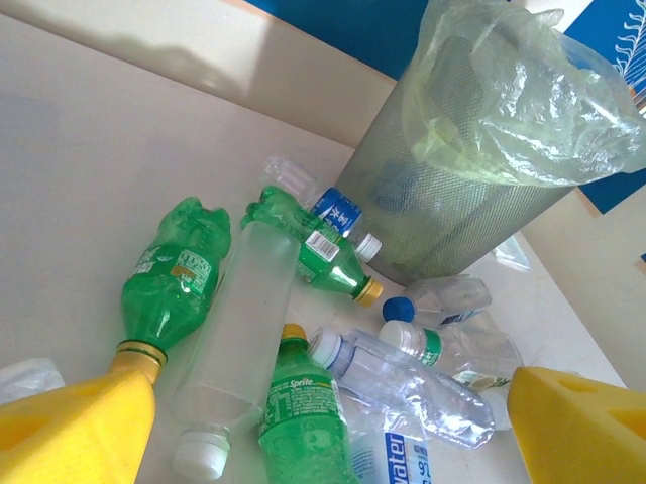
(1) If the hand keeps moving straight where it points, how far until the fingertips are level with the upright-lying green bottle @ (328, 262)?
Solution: 26.7 centimeters
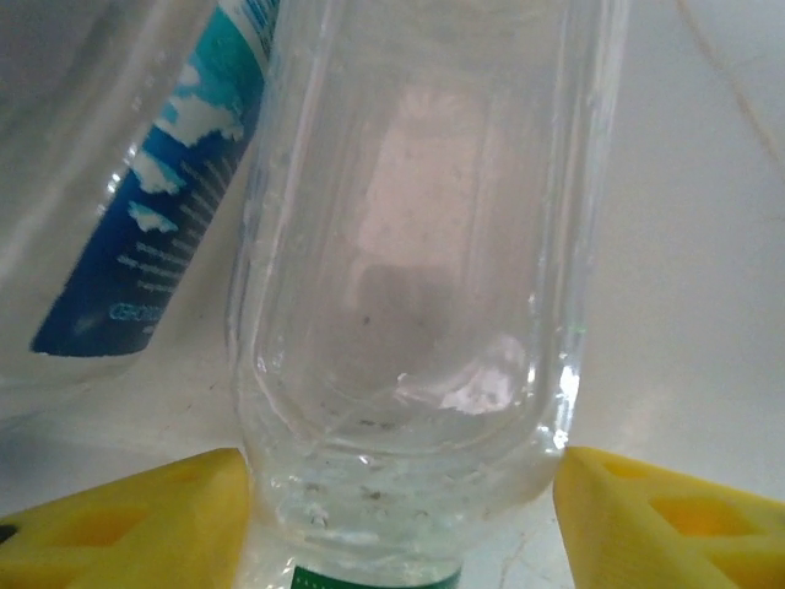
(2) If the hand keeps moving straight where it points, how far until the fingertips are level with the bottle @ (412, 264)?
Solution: 4.5 centimeters
